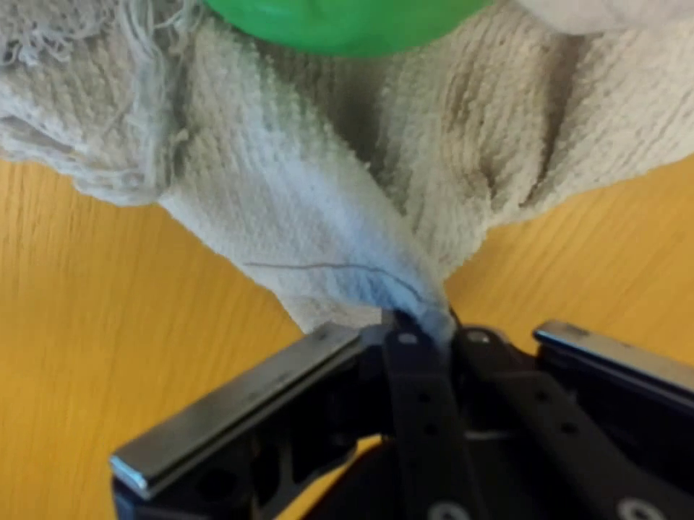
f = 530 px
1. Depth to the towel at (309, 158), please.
0.145 m
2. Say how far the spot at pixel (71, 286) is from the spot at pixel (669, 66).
0.221 m
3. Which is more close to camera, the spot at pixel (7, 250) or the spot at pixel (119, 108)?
the spot at pixel (119, 108)
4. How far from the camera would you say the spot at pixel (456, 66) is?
0.153 m
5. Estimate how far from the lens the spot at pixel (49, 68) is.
0.136 m
